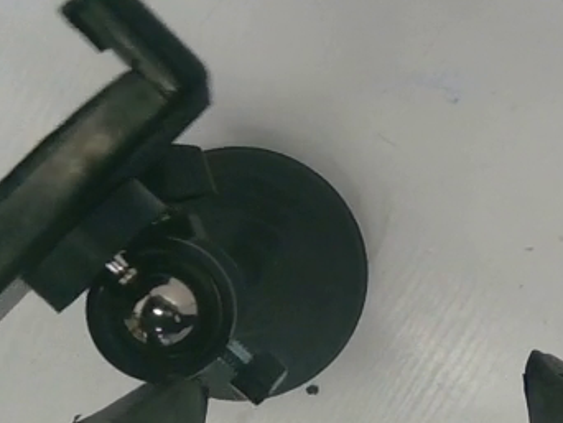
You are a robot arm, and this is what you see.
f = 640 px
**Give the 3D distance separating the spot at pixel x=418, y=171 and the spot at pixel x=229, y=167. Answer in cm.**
Around 8.5 centimetres.

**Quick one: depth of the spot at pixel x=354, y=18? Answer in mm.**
Close to 300 millimetres.

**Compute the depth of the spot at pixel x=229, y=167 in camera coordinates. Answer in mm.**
That's 288 millimetres.

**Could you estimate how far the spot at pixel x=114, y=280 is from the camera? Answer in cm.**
It's about 11.9 centimetres away.

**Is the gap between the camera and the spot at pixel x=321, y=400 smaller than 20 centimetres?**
no

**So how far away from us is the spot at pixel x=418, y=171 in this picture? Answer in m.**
Somewhere near 0.295 metres.

